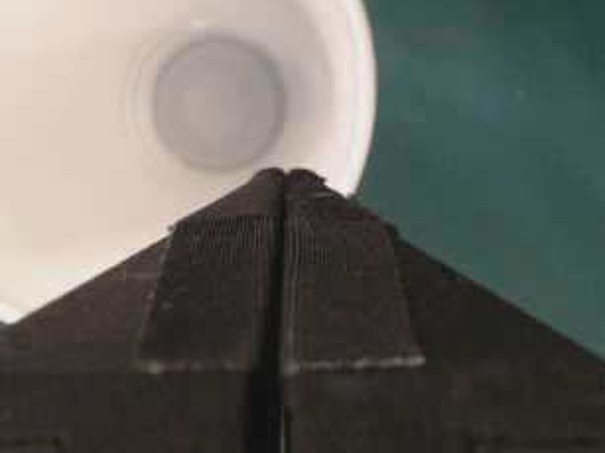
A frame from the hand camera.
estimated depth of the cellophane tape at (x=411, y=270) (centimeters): not visible
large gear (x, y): not found
cup pixel: (x=79, y=34)
